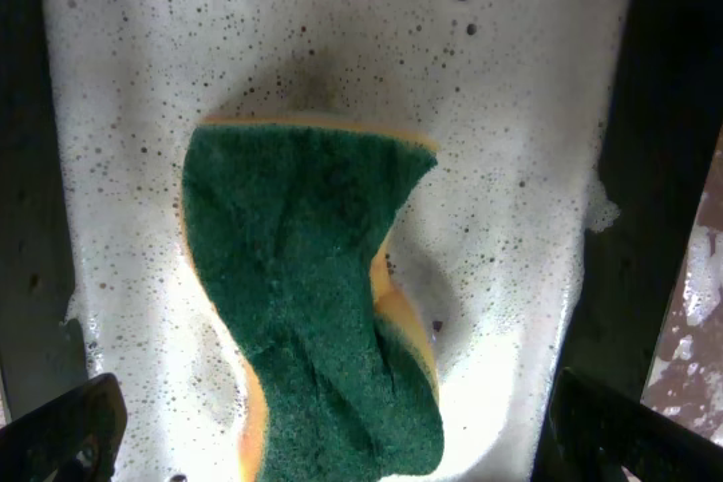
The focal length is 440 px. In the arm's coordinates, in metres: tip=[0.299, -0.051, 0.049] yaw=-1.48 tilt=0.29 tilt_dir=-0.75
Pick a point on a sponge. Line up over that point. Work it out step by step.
Sponge: at (303, 220)
Spot straight below the gripper: (316, 331)
Offset right in the picture ≈ -0.002 m
Offset up in the picture ≈ 0.032 m
Picture right, in the arm's axes = (cos(yaw), sin(yaw)) = (cos(-1.48), sin(-1.48)) = (0.091, -0.996)
Picture up, in the arm's axes = (-sin(yaw), cos(yaw)) = (0.996, 0.091)
Move = offset right × picture right + offset up × picture up = -0.002 × (0.091, -0.996) + 0.032 × (0.996, 0.091) = (0.032, 0.005) m
Goal = tip + move = (0.299, -0.051) + (0.032, 0.005) = (0.331, -0.046) m
Length of the move = √(0.032² + 0.005²) = 0.032 m
Lined up already (within 0.02 m)? 0.032 ≥ 0.02, so no
